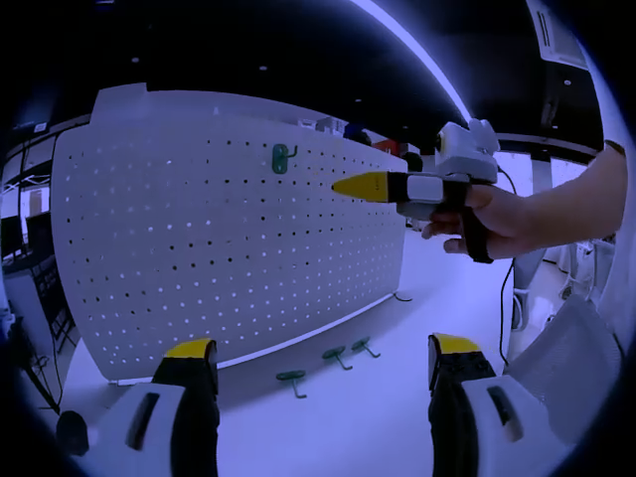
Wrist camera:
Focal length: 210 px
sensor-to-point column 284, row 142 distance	281 mm
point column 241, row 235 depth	269 mm
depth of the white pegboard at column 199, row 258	237 mm
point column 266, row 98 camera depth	2446 mm
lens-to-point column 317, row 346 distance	354 mm
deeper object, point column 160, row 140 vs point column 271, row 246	point column 271, row 246
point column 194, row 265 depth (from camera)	235 mm
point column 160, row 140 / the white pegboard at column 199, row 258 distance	160 mm
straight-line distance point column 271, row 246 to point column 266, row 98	3073 mm
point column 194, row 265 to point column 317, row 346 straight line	254 mm
